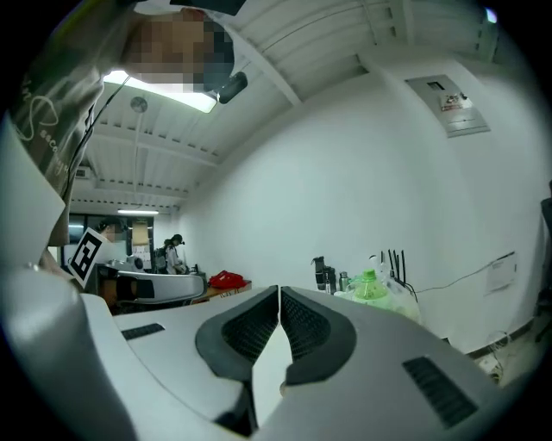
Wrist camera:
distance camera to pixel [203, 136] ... 1731 mm
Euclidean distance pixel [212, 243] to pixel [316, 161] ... 2101 mm
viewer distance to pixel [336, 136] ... 1014 mm
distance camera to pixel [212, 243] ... 2188 mm
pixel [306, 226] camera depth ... 1173 mm
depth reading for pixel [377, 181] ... 816 mm
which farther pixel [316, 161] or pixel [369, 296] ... Pixel [316, 161]
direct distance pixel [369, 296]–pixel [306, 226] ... 941 mm
